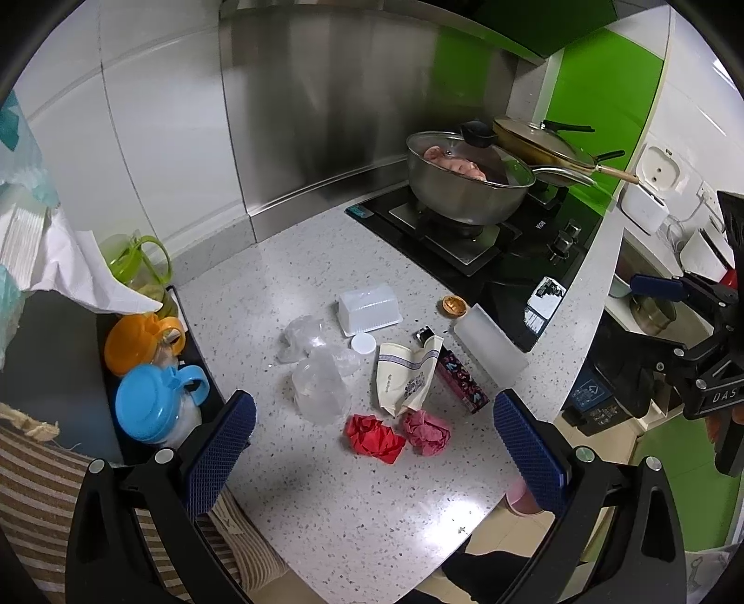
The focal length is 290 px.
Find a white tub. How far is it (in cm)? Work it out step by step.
Location: (370, 308)
Edges: (362, 289), (373, 330)
Span in the image = √((373 − 362)² + (330 − 289)²) = 42 px
Real span ≈ 5.4 cm
Distance from the camera = focal length × real span ÷ span in the image = 290 × 5.4 ÷ 42 = 37.3 cm
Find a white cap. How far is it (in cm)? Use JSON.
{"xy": [363, 343], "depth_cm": 35.8}
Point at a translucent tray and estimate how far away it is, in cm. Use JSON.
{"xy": [490, 351], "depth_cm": 36.6}
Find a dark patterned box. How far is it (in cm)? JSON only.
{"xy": [458, 380], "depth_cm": 32.5}
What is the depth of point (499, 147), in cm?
44.7
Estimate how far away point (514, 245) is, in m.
0.512
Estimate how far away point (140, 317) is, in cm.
25.9
